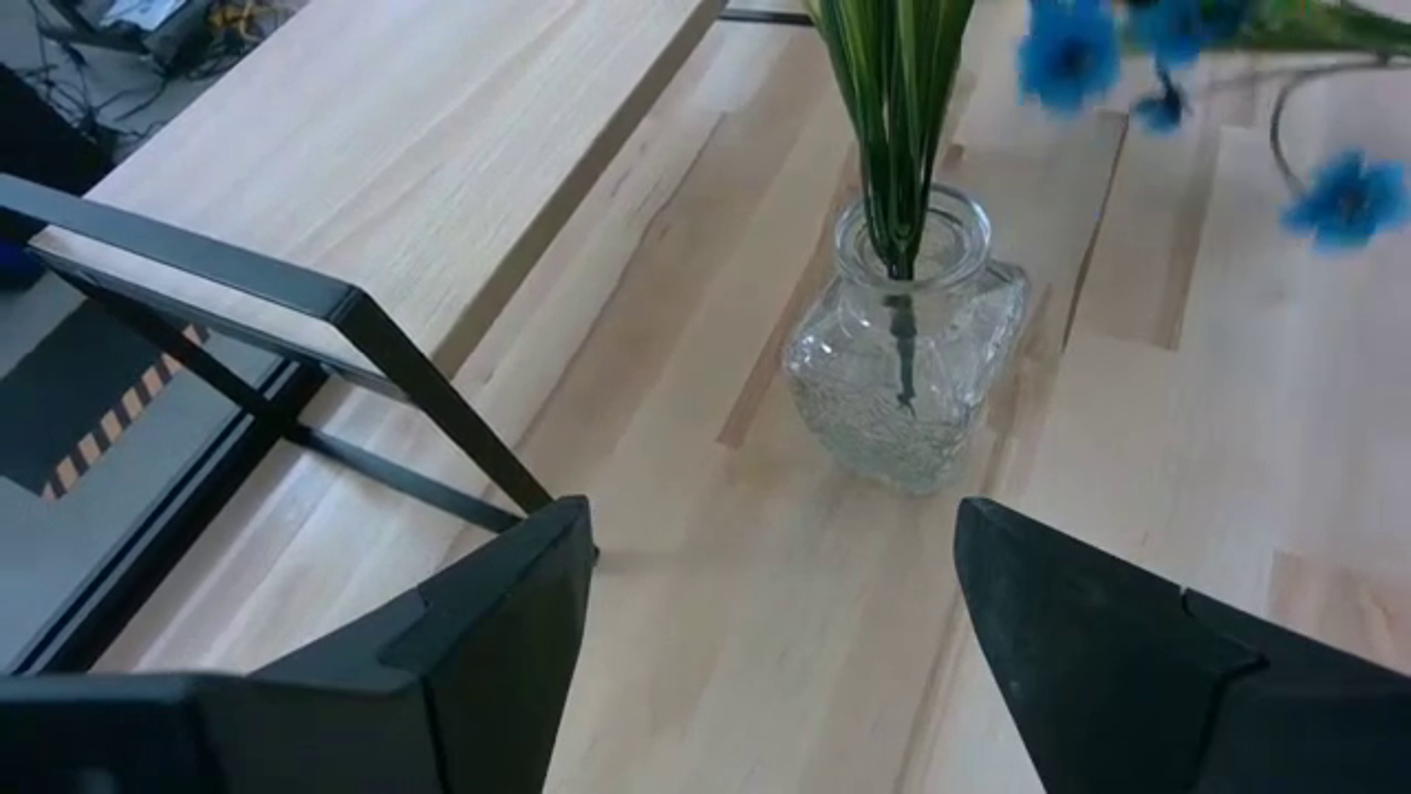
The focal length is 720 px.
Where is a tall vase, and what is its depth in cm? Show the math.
Position in the image: (898, 349)
Endpoints: (822, 295), (1000, 371)
Apparent size = √((1000 − 822)² + (371 − 295)²) = 194 px
True size ≈ 6.3 cm
Distance from the camera = focal length × true size / apparent size = 720 × 6.3 / 194 = 23.4 cm
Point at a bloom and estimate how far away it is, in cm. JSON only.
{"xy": [1350, 206], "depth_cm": 32.6}
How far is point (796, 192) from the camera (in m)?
0.407
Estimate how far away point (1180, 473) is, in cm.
28.2
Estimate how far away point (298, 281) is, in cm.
17.0
